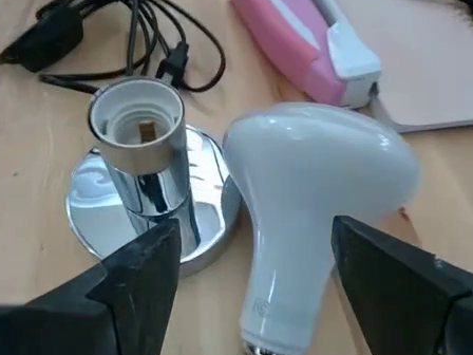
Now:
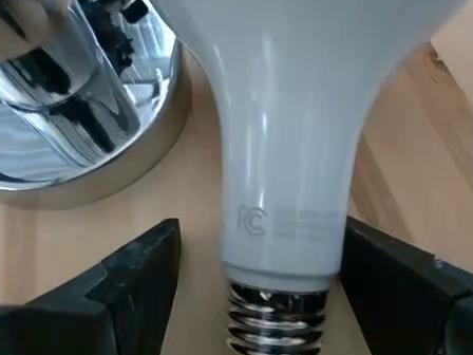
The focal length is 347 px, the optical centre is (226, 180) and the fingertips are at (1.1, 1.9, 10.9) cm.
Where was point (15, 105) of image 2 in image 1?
[130, 208]
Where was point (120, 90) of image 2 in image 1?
[195, 221]
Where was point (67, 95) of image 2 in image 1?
[162, 213]
